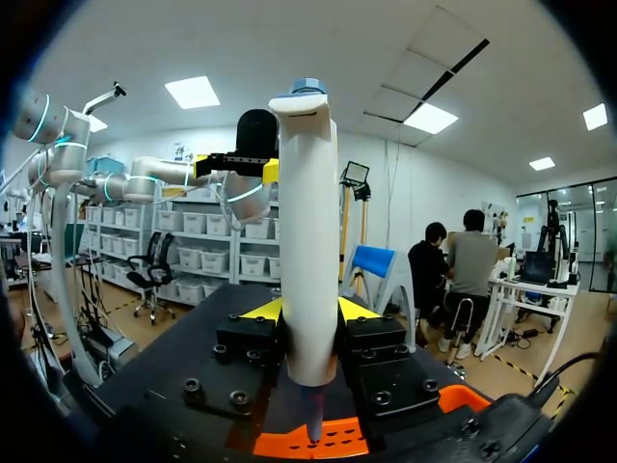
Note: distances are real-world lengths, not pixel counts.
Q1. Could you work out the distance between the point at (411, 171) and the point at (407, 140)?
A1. 0.52 m

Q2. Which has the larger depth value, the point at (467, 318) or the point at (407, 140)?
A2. The point at (407, 140)

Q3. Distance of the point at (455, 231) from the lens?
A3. 3.03 m

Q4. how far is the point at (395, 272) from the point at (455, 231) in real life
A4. 3.57 m

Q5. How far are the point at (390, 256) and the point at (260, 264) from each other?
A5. 1.90 m

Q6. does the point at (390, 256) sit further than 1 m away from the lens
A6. No

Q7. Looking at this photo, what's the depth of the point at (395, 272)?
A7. 0.40 m

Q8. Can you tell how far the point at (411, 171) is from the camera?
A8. 2.98 m

